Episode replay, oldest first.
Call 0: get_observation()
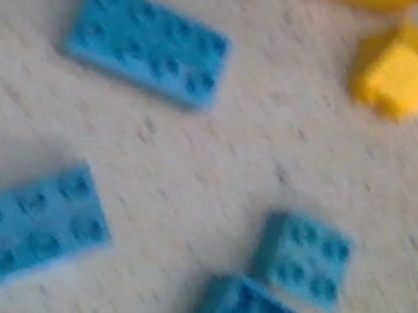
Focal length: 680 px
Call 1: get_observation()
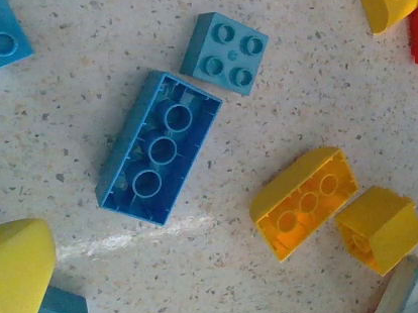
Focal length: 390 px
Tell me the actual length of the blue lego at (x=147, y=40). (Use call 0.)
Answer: approximately 0.064m
